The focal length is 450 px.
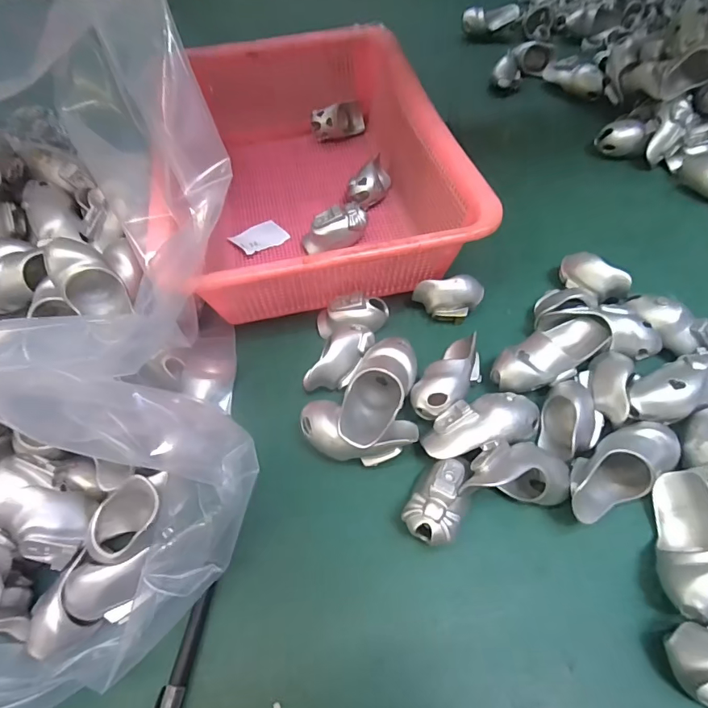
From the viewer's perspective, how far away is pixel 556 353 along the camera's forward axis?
317 mm

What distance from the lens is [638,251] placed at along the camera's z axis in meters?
0.42

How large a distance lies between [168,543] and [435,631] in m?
0.16

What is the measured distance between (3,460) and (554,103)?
2.179ft

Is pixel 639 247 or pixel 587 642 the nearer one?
pixel 587 642

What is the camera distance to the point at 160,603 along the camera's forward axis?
0.863 feet

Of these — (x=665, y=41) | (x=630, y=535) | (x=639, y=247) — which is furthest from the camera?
(x=665, y=41)

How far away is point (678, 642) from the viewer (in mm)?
233

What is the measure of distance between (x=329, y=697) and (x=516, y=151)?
54.0cm

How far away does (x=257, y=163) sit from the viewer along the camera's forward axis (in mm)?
528

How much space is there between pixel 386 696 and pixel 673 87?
59.1 centimetres

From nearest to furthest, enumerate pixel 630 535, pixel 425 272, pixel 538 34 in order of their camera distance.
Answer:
pixel 630 535
pixel 425 272
pixel 538 34

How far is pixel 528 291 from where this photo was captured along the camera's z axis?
1.315ft

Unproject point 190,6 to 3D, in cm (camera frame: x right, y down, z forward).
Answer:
(-24.1, -51.3, 66.2)

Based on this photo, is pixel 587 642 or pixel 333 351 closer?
pixel 587 642

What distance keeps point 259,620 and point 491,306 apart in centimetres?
29.7

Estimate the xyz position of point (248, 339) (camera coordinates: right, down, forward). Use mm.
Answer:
(-88, -13, 376)

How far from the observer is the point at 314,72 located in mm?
518

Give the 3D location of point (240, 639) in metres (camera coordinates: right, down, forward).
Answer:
(-0.066, 0.167, 0.262)

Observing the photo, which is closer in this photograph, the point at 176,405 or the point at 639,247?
the point at 176,405

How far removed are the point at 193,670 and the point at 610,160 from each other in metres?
0.59

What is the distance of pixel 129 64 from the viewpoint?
0.28m

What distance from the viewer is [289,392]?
348 mm
